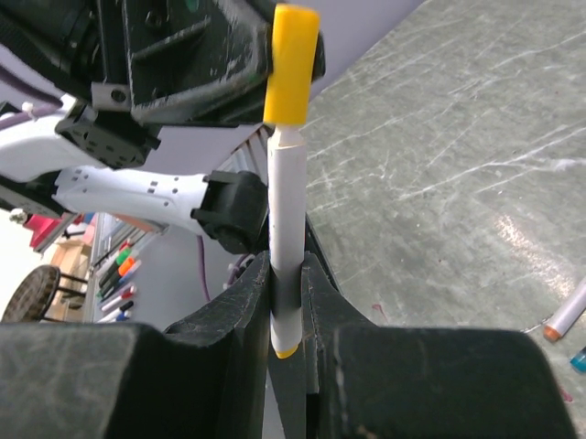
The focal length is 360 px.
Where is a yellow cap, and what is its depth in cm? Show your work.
Location: (296, 25)
Edges: (272, 63), (312, 67)
Span in pixels = sqrt((312 - 272)^2 + (67 - 63)^2) = 40 px
Actual span ≈ 1.1 cm
Distance from the camera = focal length * actual span / span in pixels = 360 * 1.1 / 40 = 9.9 cm
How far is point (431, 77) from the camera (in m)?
0.51
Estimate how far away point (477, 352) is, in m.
0.03
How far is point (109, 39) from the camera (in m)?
0.15
